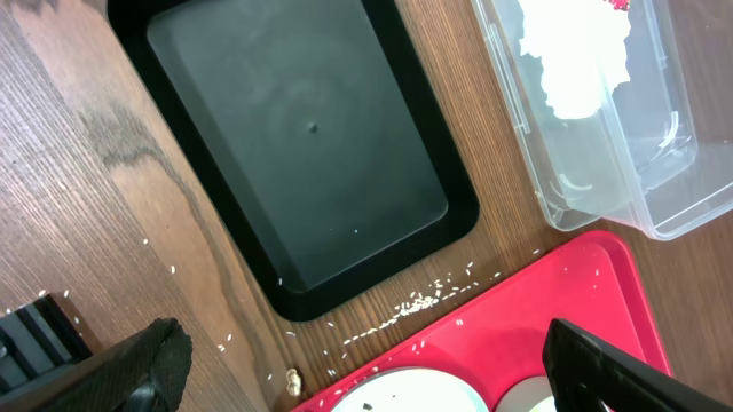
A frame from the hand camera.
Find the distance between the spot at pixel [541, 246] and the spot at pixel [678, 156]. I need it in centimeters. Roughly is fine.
around 17 centimetres
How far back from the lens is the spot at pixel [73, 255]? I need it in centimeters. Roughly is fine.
around 29 centimetres
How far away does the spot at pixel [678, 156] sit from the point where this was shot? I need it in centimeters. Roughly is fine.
around 38 centimetres
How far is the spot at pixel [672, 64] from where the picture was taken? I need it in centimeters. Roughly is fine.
around 38 centimetres
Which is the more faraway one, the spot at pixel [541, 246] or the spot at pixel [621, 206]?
the spot at pixel [541, 246]
